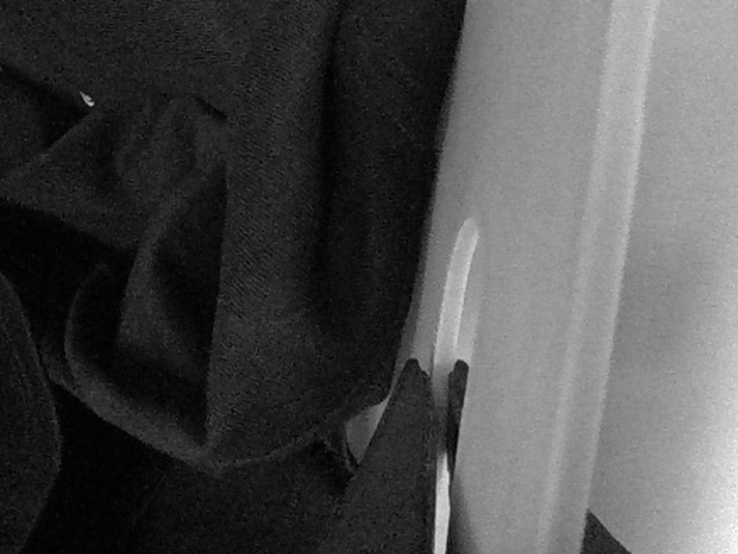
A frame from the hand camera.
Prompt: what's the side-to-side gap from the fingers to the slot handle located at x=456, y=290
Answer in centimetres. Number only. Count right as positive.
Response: 0.6

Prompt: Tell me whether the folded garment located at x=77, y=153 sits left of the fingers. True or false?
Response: true

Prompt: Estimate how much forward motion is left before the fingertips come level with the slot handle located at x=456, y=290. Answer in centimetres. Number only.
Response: 0.6

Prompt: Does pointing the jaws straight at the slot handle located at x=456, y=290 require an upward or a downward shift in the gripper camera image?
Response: up

